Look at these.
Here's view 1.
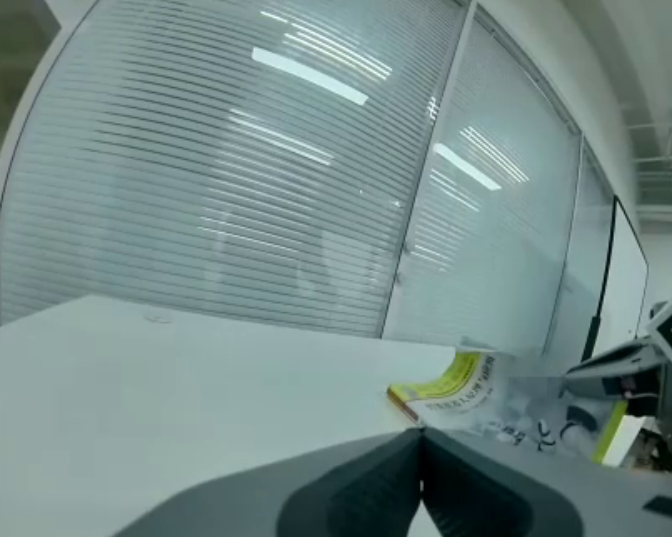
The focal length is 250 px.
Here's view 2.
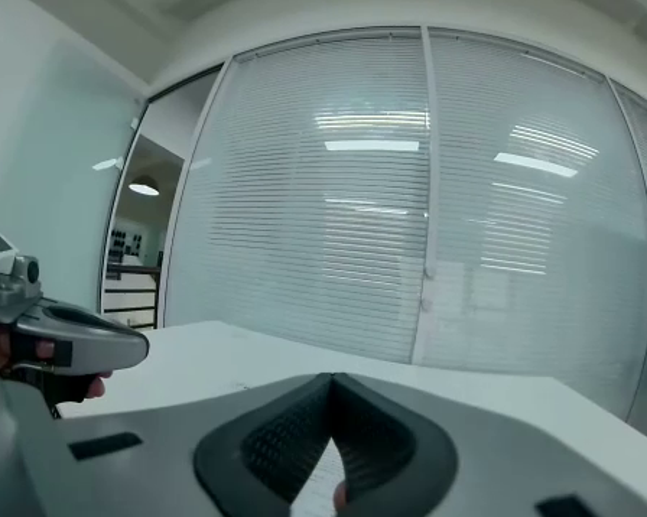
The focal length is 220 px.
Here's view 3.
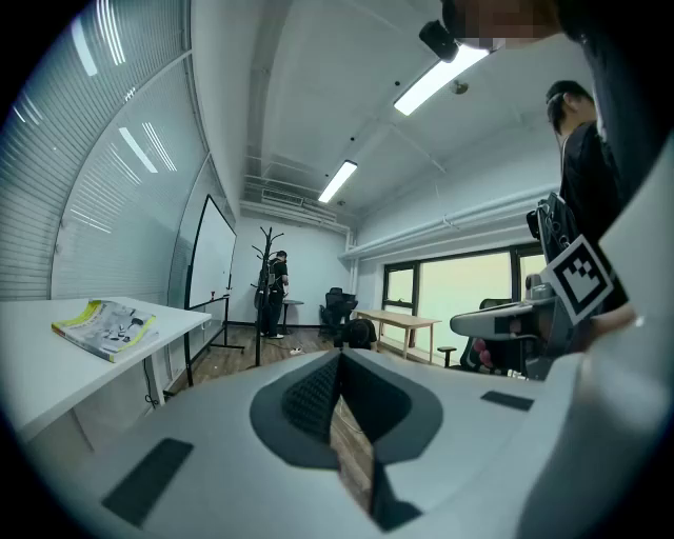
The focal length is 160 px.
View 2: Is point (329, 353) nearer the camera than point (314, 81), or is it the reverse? Point (329, 353)
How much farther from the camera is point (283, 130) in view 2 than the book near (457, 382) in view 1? 20.8 inches
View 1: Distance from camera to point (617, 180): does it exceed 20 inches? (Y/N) Y
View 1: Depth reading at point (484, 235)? Roughly 32.1 inches
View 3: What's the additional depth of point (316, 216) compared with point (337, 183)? Roughly 47.8 inches
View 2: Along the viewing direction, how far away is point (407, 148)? Roughly 26.9 inches
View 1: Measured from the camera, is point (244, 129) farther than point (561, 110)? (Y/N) N
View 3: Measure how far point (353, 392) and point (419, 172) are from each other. Roughly 124.8 inches
